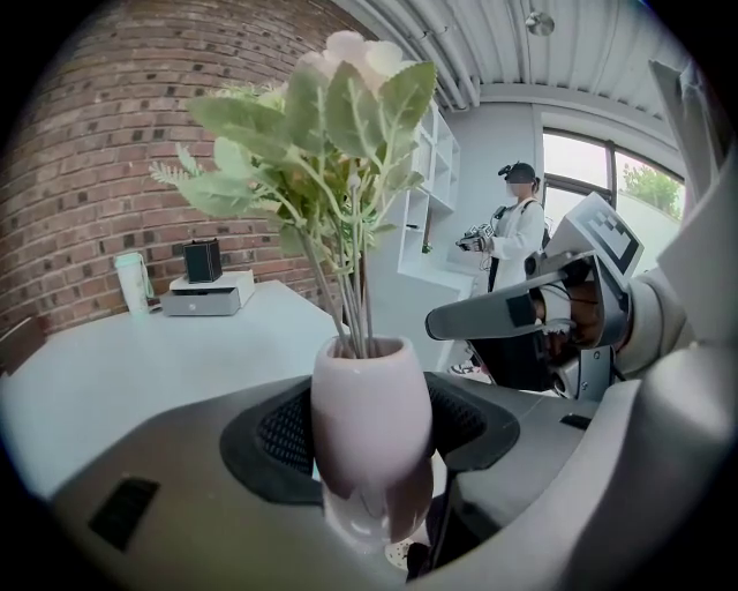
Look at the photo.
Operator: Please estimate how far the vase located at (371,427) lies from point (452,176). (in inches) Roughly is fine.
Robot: 76
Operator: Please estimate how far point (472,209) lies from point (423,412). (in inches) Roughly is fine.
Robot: 79
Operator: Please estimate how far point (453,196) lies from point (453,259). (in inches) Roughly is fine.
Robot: 25
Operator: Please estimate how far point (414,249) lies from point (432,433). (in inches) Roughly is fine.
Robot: 47
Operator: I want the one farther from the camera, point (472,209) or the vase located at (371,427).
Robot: point (472,209)
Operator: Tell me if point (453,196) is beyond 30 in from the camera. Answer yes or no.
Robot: Yes
